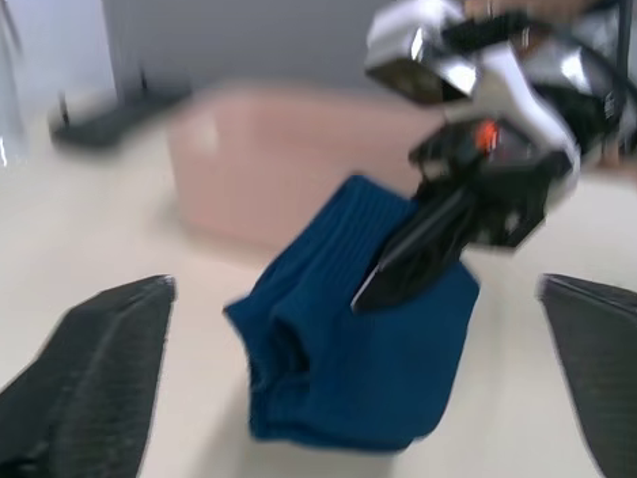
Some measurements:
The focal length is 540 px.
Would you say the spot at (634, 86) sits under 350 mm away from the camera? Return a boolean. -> True
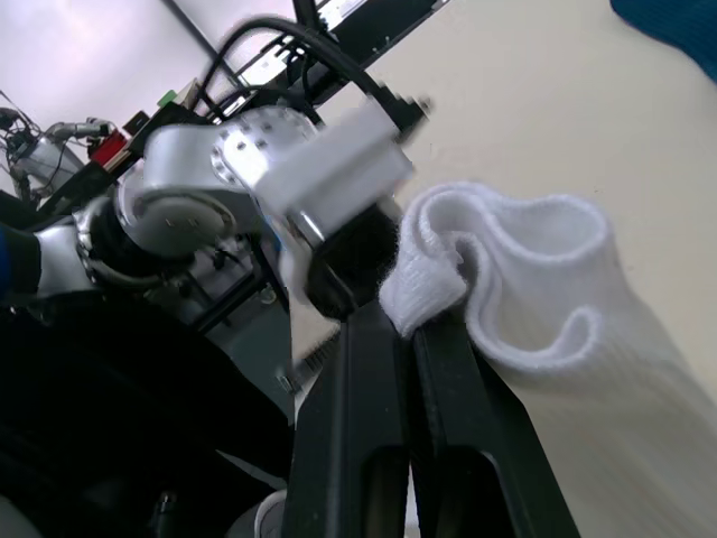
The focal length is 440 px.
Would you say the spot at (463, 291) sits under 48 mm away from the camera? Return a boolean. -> False
